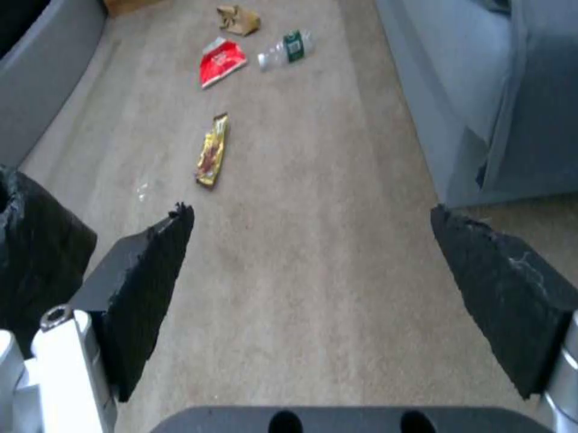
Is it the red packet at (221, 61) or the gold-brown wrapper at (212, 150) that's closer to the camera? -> The gold-brown wrapper
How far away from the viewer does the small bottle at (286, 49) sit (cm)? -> 92.4 cm
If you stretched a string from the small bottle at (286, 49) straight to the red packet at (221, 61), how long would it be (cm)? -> 22.5 cm
